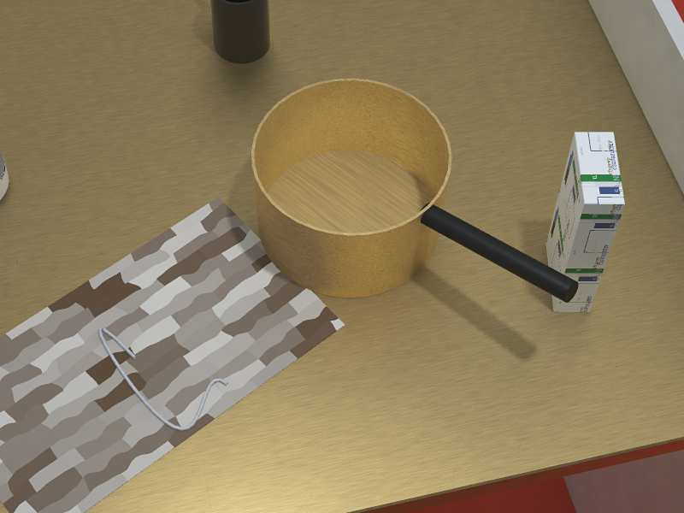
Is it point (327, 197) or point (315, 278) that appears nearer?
point (315, 278)

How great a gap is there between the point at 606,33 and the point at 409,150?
32.1cm

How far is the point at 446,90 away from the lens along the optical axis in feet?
5.00

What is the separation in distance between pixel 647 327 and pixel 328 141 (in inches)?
15.50

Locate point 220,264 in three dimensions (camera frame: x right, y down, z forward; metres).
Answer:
(-0.127, 0.008, 1.381)

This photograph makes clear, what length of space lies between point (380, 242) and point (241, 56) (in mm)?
365

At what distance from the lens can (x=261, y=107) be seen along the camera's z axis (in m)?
1.50

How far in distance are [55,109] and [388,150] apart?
38.1 centimetres

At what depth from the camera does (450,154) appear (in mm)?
1322

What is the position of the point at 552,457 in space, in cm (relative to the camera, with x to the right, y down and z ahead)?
(20.1, 19.2, 126.5)

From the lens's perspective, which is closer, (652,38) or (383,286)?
(383,286)

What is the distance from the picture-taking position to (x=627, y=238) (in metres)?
1.41

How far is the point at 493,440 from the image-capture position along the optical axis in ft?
4.18

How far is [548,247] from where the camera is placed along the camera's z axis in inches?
54.65

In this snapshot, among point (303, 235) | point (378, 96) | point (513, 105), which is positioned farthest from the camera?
point (513, 105)

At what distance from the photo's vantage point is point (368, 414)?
1287mm

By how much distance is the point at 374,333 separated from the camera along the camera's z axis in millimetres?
1338
